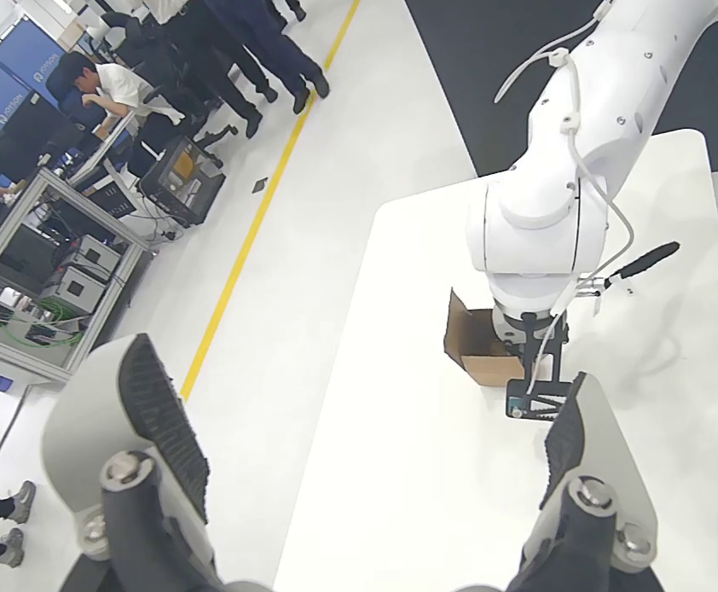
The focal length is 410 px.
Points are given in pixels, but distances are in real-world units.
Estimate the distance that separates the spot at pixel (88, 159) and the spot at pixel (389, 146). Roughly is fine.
2.2 m.
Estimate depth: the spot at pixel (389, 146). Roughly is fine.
2.4 m.
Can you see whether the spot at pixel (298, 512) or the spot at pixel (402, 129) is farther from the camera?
The spot at pixel (402, 129).
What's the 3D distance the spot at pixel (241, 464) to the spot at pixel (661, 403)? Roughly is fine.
1.6 m.
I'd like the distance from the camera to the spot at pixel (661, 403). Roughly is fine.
0.5 m.
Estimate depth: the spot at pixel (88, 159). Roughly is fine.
3.0 m.
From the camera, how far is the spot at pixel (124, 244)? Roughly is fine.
3.2 m.
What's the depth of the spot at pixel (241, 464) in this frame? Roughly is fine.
1.7 m.
